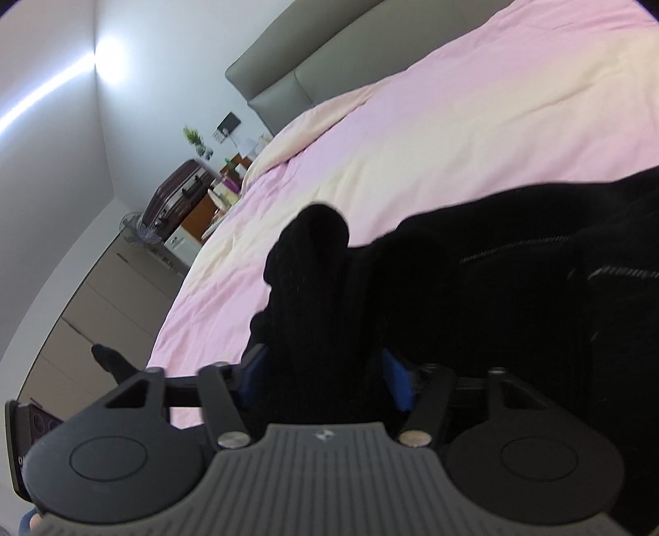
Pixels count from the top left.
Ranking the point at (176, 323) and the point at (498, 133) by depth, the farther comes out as the point at (176, 323).
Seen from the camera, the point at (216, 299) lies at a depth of 54.1 cm.
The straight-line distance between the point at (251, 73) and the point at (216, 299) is 112.1 cm.
